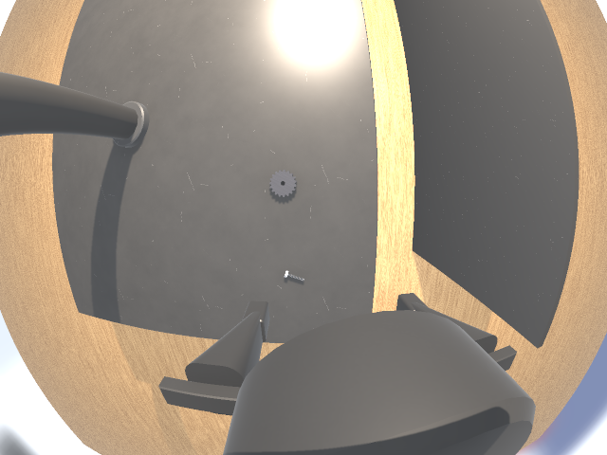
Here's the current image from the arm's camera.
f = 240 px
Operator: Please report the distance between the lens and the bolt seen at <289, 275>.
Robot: 15.9 inches
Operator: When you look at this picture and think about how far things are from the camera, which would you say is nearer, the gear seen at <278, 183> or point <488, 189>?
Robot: the gear seen at <278, 183>
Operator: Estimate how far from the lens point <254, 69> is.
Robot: 13.6 inches
